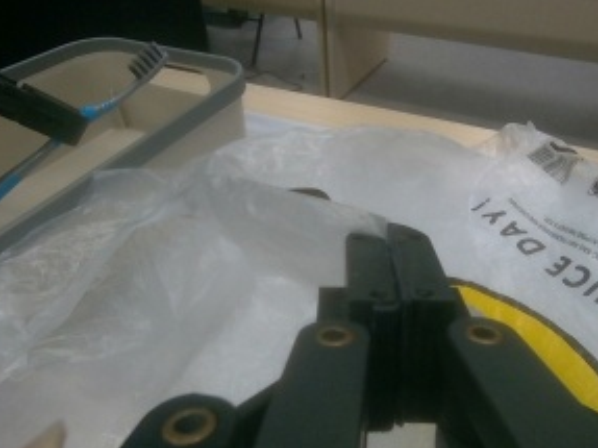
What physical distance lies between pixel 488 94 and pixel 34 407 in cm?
209.2

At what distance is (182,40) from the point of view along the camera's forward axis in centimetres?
143.5

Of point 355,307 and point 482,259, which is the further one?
point 482,259

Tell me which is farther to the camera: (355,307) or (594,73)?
(594,73)

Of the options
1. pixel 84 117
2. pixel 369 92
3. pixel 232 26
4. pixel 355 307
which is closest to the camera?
pixel 355 307

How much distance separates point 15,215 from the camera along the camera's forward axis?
393mm

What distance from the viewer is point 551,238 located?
10.62 inches

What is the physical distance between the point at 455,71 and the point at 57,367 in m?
2.238

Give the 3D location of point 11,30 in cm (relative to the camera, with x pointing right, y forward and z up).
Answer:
(-59.5, 100.9, 40.4)

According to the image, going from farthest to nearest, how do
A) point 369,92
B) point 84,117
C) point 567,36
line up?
point 369,92, point 567,36, point 84,117

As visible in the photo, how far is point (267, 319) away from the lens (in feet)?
0.930

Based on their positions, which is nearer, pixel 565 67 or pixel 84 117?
pixel 84 117

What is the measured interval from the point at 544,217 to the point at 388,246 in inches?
8.70

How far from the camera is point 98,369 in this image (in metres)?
0.272

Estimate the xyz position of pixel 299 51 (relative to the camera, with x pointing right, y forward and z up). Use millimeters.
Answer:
(6, 2418, 913)

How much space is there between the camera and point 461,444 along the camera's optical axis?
2.65 inches

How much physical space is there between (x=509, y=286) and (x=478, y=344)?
227mm

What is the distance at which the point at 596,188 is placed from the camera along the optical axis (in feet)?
0.855

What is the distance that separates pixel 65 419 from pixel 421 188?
0.833ft

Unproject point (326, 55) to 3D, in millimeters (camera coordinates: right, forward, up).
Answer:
(113, 1826, 677)

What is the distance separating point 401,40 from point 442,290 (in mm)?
2660

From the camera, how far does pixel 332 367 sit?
6.3cm

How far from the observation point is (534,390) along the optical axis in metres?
0.055
